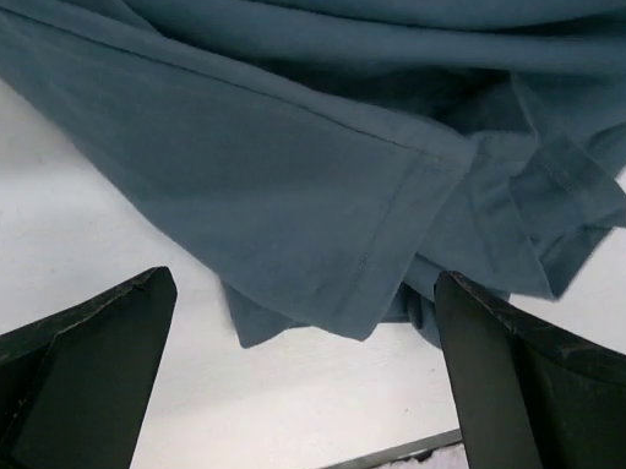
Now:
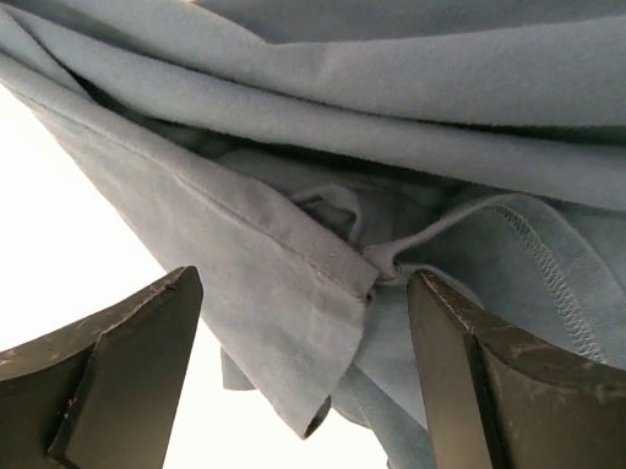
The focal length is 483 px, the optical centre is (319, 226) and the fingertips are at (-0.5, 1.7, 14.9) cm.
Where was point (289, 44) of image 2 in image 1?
out of view
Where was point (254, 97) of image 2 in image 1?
[360, 27]
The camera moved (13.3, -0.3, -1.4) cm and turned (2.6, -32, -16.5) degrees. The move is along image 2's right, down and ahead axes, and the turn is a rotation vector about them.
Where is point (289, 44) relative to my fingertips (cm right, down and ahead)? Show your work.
Match in image 1: out of view, so can't triangulate
Depth by eye ≈ 13.7 cm
Right of the camera = (x - centre x) * depth / focal length = (289 - 319) * 13.7 / 483 = -0.9 cm
Down from the camera = (y - centre y) * depth / focal length = (44 - 226) * 13.7 / 483 = -5.2 cm
Offset = (right, down, depth) - fingertips = (-0.9, -5.2, 13.7) - (-0.5, 1.7, 14.9) = (-0.4, -6.9, -1.2) cm
Would closing now pinch that exact spot? no
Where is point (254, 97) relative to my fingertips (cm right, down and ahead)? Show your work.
Match in image 1: (360, 27)
Lens distortion: small
Corrected for the turn = (360, 27) rotated by (-2.6, 32, 16.5) degrees = (748, 71)
Disparity in x = 748 - 254 = 494 px
Pixels from centre = 748 - 319 = 429 px
Depth = (focal length * move right - pixels from centre * move ahead) / disparity = (483 * 13.3 - 429 * (-1.4)) / 494 = (6423.9 - (-600.6)) / 494 = 7024.5 / 494 = 14.2 cm
Right of the camera = (x - centre x) * depth / focal length = (254 - 319) * 14.2 / 483 = -1.9 cm
Down from the camera = (y - centre y) * depth / focal length = (97 - 226) * 14.2 / 483 = -3.8 cm
Offset = (right, down, depth) - fingertips = (-1.9, -3.8, 14.2) - (-0.5, 1.7, 14.9) = (-1.4, -5.5, -0.7) cm
Would closing now pinch that exact spot? no
